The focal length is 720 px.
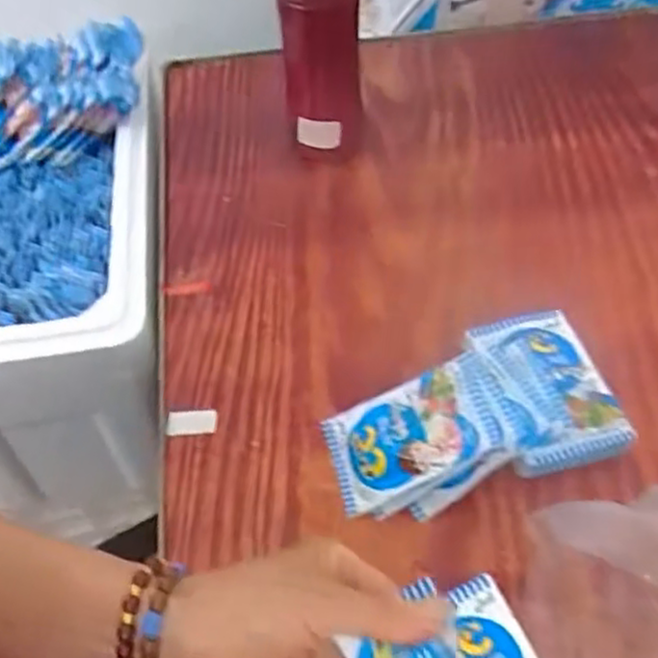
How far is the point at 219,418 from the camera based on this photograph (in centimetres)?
48.8

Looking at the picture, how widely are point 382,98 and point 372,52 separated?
67 mm

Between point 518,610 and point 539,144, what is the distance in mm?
399

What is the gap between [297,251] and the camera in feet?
1.844

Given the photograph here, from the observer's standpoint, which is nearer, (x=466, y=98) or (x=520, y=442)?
(x=520, y=442)

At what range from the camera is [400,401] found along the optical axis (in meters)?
0.459

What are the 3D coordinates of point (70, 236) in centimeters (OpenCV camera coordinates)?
(-21.8, -7.8, 60.0)

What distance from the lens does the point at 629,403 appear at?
48.8 centimetres

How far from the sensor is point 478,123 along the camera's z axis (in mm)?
664

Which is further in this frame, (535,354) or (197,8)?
(197,8)

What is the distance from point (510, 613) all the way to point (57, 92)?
1.872ft

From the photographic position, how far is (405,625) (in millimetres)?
318

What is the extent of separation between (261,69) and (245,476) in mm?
457

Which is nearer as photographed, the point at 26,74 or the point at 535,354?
the point at 535,354

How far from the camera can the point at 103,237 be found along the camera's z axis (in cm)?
58.7

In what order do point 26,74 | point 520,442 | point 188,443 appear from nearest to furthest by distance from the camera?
point 520,442
point 188,443
point 26,74

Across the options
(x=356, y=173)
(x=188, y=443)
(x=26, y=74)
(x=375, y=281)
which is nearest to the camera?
(x=188, y=443)

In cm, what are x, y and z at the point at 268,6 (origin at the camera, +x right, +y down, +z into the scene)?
(-6.1, -32.2, 70.4)

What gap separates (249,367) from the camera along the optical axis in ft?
1.687

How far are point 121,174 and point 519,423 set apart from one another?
43.6 cm

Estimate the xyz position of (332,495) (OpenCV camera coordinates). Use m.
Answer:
(0.002, 0.103, 0.450)

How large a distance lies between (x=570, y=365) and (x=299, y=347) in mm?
185

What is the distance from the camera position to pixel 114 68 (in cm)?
68.6
